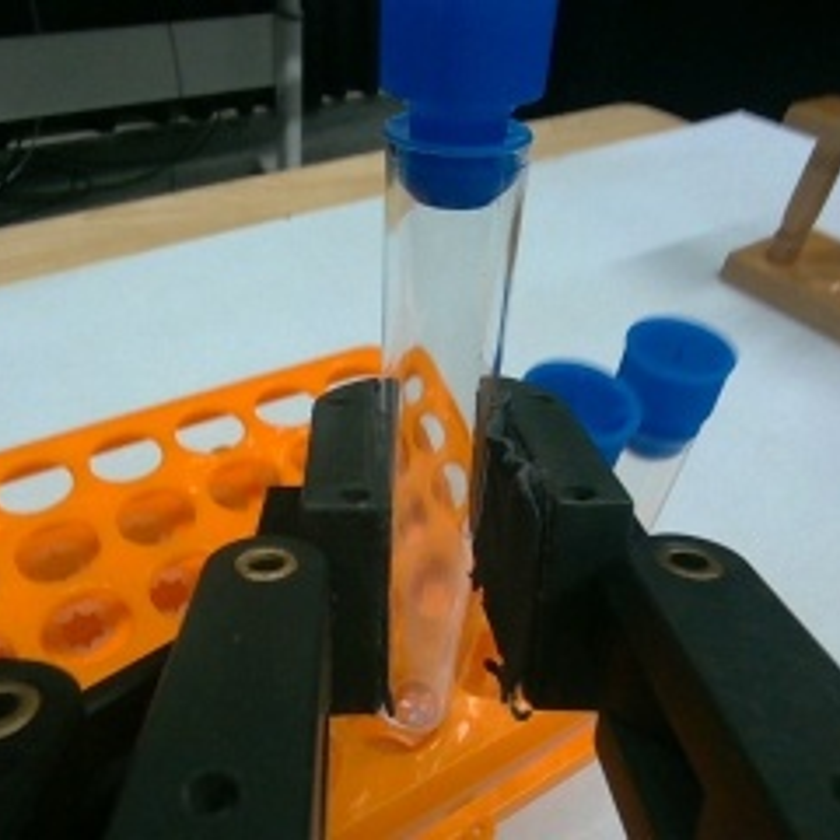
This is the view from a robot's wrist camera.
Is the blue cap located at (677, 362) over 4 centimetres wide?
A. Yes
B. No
B. No
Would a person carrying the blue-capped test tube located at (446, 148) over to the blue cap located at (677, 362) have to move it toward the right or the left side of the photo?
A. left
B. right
B. right
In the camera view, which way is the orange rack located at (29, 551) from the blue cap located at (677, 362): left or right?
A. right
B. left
B. left
